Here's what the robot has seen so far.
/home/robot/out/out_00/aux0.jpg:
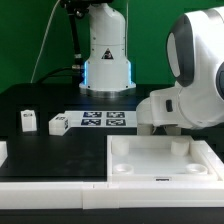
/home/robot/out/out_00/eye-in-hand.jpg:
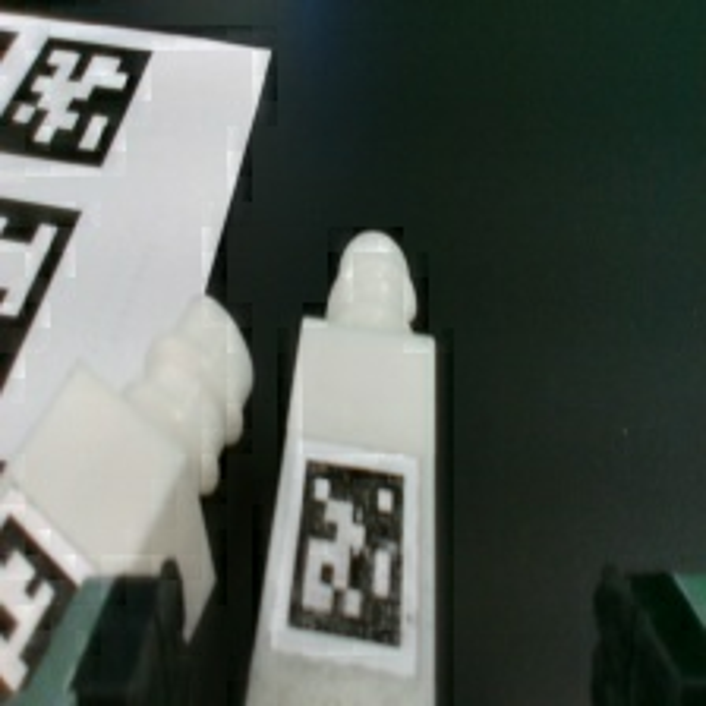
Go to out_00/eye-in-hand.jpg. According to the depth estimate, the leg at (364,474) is 10 centimetres from the camera.
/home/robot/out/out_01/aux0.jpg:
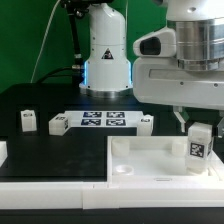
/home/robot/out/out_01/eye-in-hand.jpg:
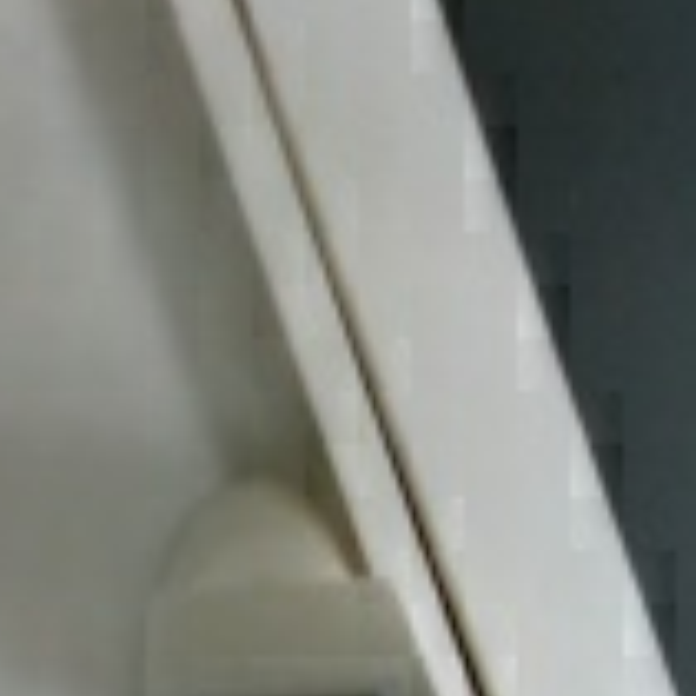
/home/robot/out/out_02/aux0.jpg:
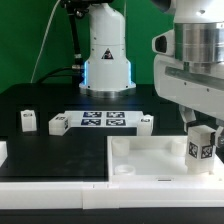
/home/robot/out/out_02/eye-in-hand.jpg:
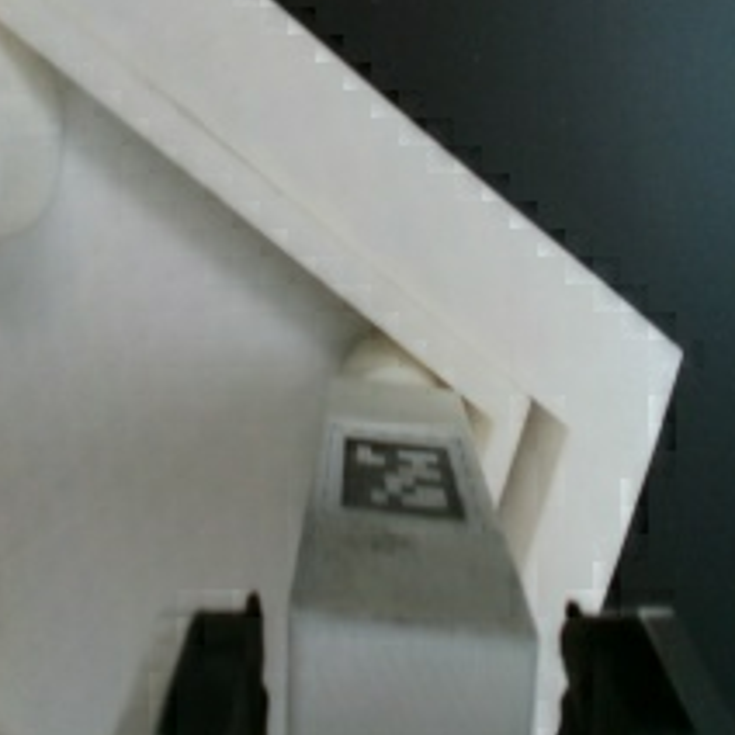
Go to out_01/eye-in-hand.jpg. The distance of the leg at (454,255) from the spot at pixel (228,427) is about 4 centimetres.
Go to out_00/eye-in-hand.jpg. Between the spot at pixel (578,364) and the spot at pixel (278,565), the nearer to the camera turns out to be the spot at pixel (278,565).
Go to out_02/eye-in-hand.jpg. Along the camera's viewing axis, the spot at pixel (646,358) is 13 centimetres out.
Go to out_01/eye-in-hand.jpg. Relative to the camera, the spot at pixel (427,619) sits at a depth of 14 centimetres.
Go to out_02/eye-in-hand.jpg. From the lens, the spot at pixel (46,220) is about 15 centimetres away.
